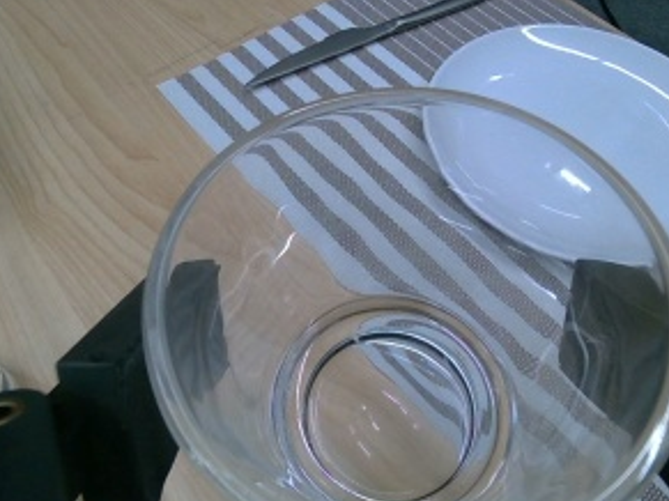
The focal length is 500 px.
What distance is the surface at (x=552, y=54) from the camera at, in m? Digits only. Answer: 0.351
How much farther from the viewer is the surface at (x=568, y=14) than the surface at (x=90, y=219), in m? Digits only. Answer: 0.091
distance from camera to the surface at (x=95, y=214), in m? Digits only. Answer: 0.299
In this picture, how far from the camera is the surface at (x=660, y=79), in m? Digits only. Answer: 0.334
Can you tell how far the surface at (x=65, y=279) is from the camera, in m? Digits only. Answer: 0.279
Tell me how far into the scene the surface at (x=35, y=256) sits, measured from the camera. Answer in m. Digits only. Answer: 0.286
